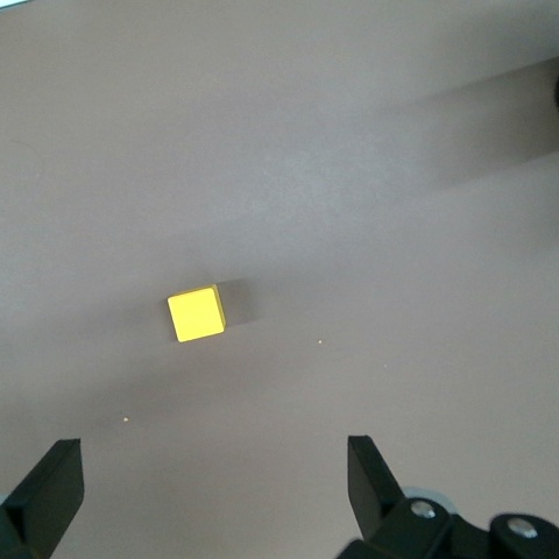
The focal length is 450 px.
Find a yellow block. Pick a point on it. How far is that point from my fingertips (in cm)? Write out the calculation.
Where the fingertips would meet: pixel (215, 445), depth ≈ 16.4 cm
Yellow block: pixel (197, 311), depth ≈ 47.2 cm
Forward = object depth − fingertip depth = 47.2 − 16.4 = 30.8 cm
Right of the fingertips ≈ -3.9 cm
Down from the fingertips ≈ -2.8 cm
Total distance = √(forward² + right² + down²) = √(30.8² + (-3.9)² + (-2.8)²) = 31.2 cm
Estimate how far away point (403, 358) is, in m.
0.525
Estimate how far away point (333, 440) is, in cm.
53.6
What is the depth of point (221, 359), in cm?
52.8
